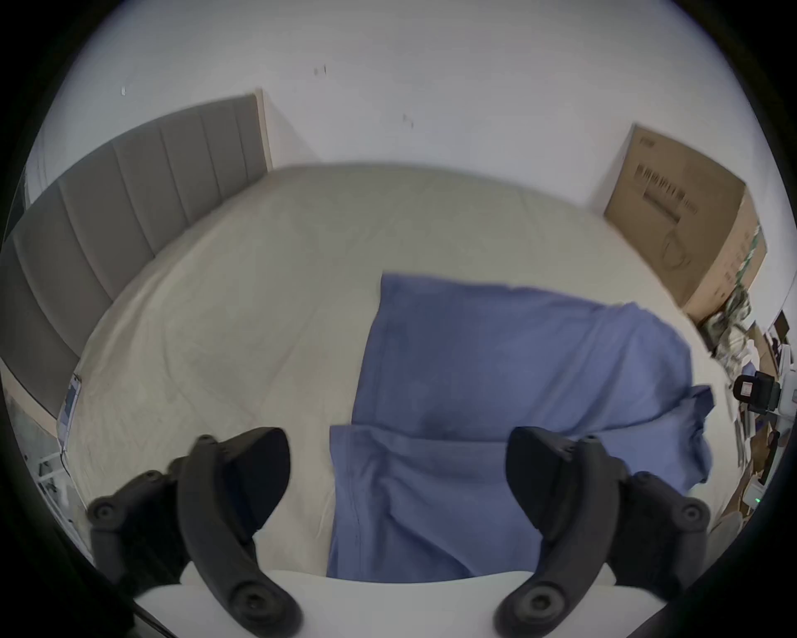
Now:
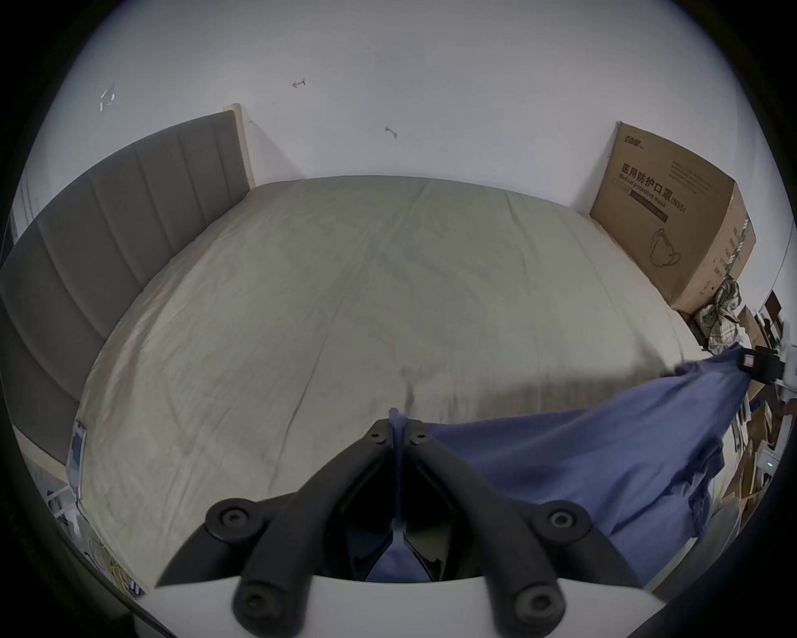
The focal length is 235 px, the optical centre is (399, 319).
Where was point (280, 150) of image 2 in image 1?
[298, 136]
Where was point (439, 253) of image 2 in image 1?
[444, 232]
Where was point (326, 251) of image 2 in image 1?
[334, 224]
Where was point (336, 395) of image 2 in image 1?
[324, 350]
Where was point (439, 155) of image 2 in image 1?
[454, 148]
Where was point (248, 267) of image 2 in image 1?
[257, 236]
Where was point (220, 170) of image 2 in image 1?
[238, 150]
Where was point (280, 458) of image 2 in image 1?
[259, 408]
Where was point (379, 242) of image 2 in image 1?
[386, 219]
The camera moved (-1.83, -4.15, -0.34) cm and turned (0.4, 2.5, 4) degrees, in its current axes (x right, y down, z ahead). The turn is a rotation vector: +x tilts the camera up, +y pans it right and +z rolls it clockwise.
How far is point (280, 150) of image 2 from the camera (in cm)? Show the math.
In image 1: (298, 136)
Lens distortion: too large to triangulate
Depth ≈ 69.3 cm
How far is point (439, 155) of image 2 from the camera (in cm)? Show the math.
In image 1: (454, 148)
Lens distortion: too large to triangulate
Depth ≈ 71.8 cm
